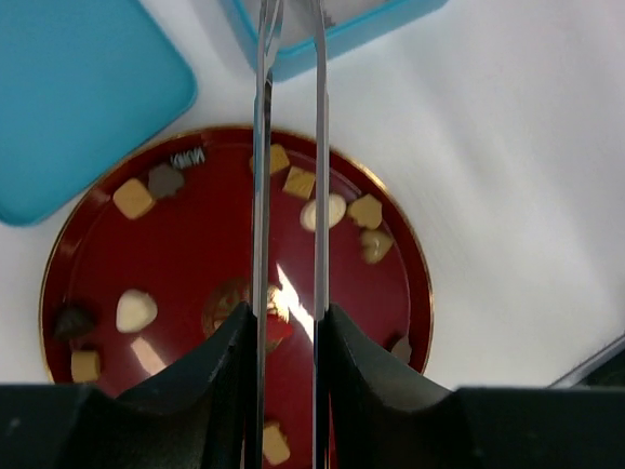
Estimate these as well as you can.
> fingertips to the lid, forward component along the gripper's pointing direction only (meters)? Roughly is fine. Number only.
0.23
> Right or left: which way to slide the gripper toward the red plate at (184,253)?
left
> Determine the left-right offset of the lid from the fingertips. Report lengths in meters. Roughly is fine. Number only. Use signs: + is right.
-0.17
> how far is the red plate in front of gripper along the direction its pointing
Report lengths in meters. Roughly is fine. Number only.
0.14
